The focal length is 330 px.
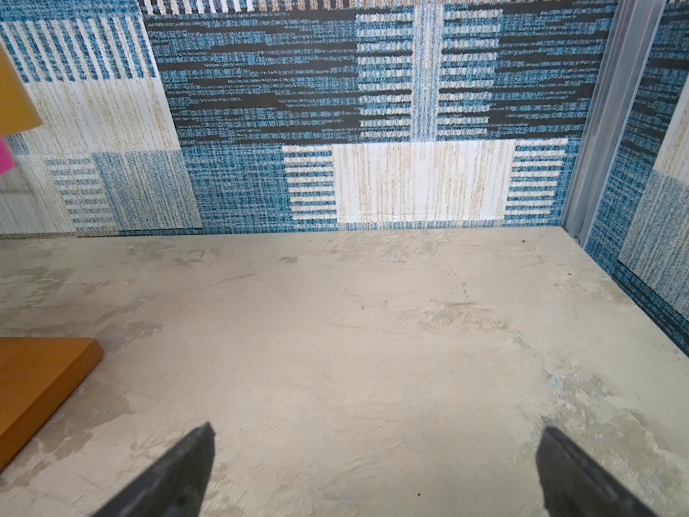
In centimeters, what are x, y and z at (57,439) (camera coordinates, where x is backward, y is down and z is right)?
(-24.9, 11.8, -19.7)

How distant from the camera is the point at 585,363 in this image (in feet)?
0.834

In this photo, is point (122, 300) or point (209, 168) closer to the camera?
point (122, 300)

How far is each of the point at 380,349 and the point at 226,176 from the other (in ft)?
1.138

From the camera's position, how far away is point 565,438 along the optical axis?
8.1cm

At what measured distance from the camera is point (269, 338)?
0.312 meters

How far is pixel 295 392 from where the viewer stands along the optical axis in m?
0.260

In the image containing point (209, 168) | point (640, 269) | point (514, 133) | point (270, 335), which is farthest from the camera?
point (209, 168)

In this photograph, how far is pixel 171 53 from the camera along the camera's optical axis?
1.422 feet

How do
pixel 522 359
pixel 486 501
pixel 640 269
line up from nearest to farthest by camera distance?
pixel 486 501 → pixel 522 359 → pixel 640 269

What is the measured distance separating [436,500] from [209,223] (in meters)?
0.473

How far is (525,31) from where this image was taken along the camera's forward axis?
0.376m

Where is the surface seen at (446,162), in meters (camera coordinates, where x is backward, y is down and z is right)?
(-0.459, -0.127, 0.146)

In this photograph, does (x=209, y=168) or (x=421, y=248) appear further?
(x=209, y=168)

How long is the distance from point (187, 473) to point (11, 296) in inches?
18.02

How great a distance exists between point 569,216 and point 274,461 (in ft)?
1.583

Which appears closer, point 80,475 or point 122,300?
point 80,475

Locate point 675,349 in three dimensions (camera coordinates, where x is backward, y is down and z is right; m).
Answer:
(-0.254, 0.073, 0.283)

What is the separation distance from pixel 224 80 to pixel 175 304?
0.885 feet

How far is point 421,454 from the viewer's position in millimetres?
211

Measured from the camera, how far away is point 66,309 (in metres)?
0.375

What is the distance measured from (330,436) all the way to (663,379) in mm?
261

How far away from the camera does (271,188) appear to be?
50.3 cm
